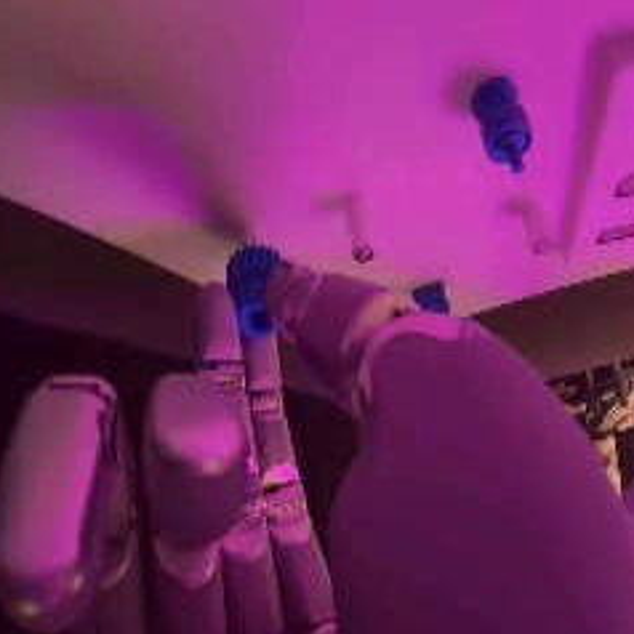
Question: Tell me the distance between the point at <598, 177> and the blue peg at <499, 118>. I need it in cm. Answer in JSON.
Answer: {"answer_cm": 5.9}

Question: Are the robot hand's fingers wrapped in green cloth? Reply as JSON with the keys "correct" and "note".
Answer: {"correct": false, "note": "The fingers are bare, hard jointed segments that look pinkish purple in this light, with no green cloth on them."}

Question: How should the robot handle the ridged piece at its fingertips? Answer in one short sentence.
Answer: Pinch it gently but steadily between the thumb and fingertip so it doesn't slip or twist.

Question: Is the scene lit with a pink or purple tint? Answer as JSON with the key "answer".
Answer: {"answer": "yes"}

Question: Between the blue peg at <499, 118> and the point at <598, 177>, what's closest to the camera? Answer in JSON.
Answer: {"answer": "blue peg at <499, 118>"}

